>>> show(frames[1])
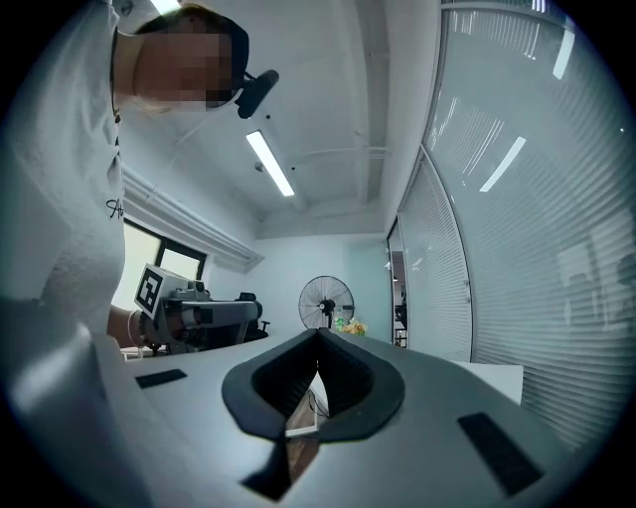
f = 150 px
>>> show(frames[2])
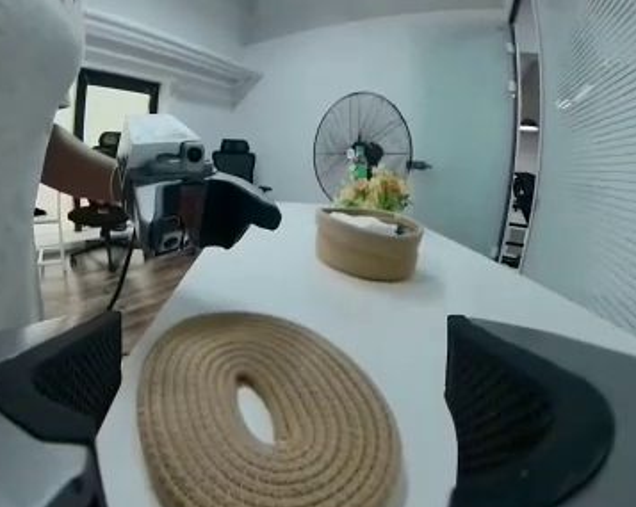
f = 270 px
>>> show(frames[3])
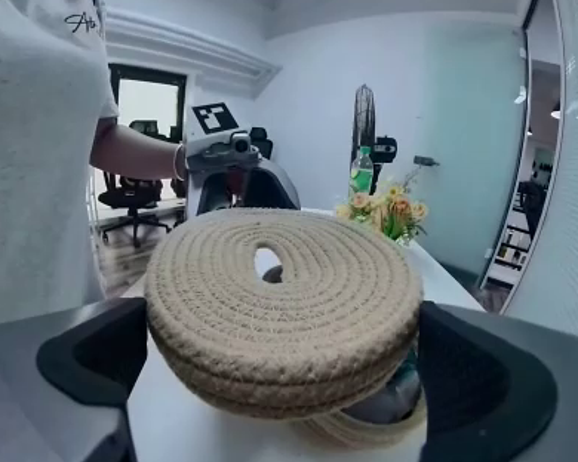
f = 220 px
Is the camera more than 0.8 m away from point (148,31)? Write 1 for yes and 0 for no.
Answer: 1
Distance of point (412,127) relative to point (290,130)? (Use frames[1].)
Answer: 1.73 m
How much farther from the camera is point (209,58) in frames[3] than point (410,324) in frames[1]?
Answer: 0.64 m
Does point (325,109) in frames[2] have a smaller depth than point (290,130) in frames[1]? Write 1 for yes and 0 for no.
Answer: 0
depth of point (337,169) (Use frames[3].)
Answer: 2.41 m
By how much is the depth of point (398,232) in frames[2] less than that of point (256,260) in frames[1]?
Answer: 2.94 m
